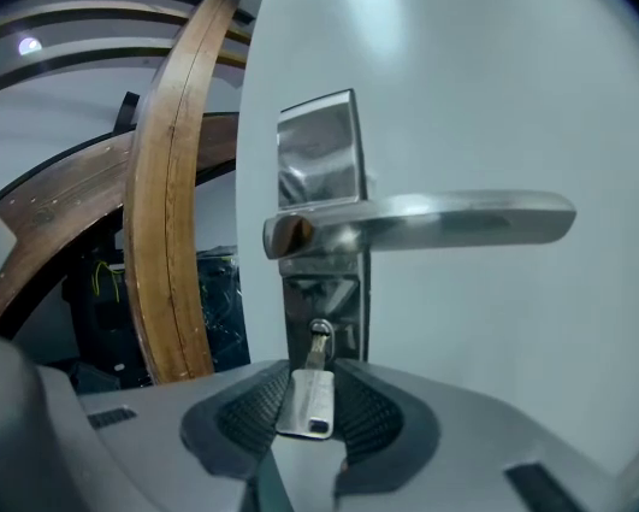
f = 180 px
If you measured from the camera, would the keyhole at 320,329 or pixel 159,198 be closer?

the keyhole at 320,329

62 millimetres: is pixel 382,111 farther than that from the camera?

yes

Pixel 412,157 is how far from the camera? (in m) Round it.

approximately 0.10 metres

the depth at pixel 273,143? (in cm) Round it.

approximately 14 centimetres

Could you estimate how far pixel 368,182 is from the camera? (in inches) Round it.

approximately 5 inches

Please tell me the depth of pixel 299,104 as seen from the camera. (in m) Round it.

approximately 0.13 metres

